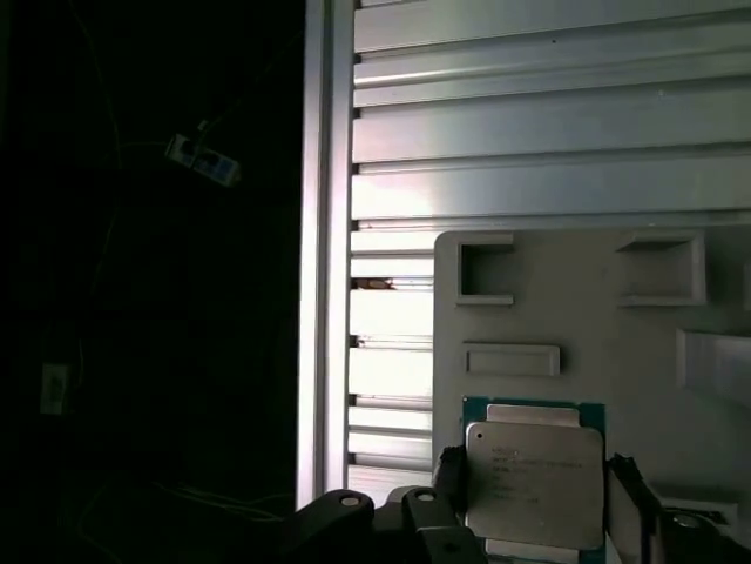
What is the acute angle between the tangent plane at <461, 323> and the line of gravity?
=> Roughly 87 degrees.
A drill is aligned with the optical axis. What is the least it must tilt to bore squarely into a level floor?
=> Roughly 13 degrees.
